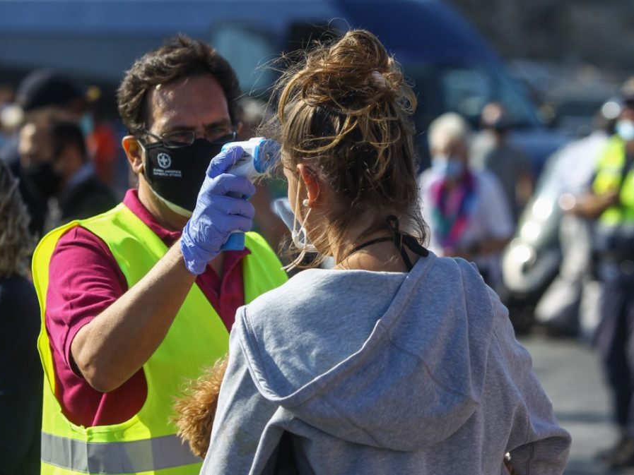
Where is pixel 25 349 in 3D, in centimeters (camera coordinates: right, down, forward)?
(-75, 29, 572)

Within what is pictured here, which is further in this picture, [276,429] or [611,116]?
[611,116]

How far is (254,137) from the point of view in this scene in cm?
439

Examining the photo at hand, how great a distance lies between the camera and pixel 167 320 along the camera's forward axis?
4.46 m

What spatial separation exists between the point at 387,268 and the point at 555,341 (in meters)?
16.6

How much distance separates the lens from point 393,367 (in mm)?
3742

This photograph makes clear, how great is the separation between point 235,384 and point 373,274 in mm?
305

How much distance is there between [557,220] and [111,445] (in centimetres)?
1645

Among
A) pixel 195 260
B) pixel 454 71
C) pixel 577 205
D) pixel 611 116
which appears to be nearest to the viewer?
pixel 195 260

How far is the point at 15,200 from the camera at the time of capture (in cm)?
628

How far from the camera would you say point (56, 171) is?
11.6m

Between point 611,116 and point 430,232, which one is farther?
point 611,116

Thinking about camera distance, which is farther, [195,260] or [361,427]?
[195,260]

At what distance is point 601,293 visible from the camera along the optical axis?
13223mm

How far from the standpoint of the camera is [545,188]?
71.0ft

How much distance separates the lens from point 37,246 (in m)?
5.22

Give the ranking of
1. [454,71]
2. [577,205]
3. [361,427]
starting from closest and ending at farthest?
[361,427], [577,205], [454,71]

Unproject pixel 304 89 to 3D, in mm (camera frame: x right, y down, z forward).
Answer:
(-23, -269, 4024)

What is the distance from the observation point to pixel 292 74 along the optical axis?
4.26 m

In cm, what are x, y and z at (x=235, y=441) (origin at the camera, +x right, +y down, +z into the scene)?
(-14, 35, 381)

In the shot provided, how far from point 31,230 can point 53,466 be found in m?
5.71

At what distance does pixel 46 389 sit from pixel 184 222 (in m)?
0.57

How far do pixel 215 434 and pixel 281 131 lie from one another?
597 millimetres
